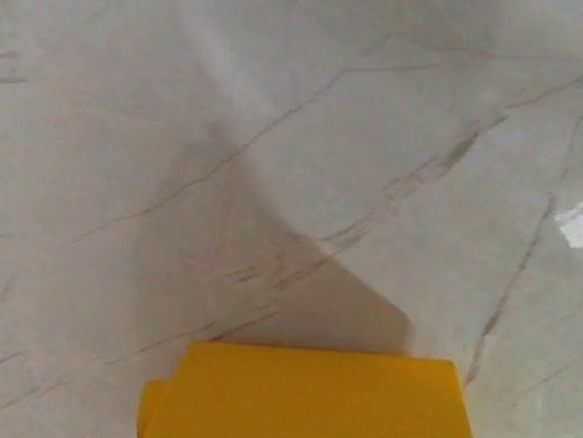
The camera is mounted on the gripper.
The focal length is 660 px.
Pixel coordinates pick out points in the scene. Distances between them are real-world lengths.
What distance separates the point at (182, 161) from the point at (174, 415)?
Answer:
Approximately 3.4 centimeters.
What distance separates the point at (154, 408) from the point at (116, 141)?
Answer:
Approximately 3.7 centimeters.
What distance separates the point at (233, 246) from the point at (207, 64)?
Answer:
Approximately 2.5 centimeters.
